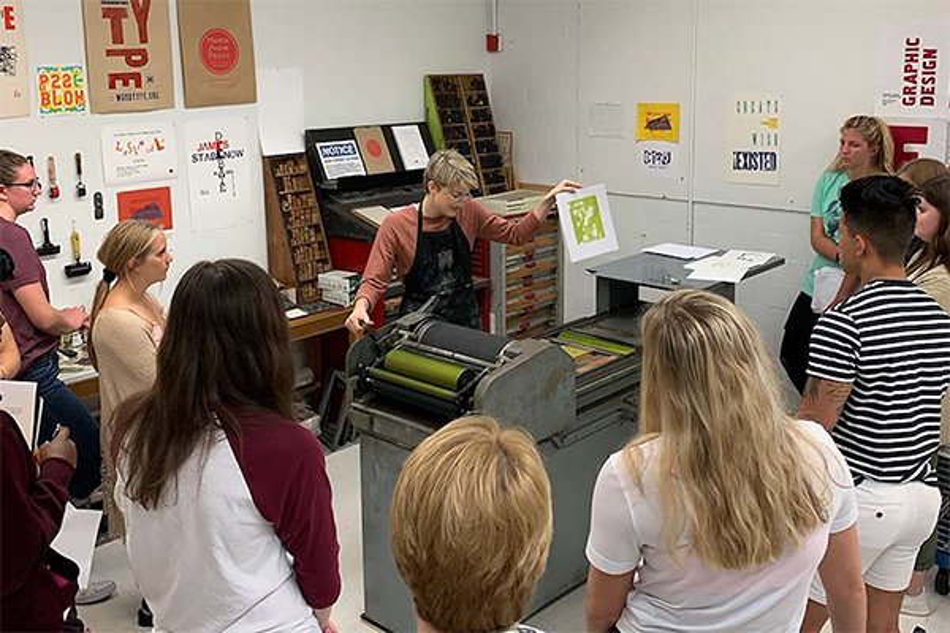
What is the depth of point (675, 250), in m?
4.332
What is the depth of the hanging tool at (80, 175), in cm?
450.0
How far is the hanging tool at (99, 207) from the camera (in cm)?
458.6
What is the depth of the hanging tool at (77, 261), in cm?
451.2
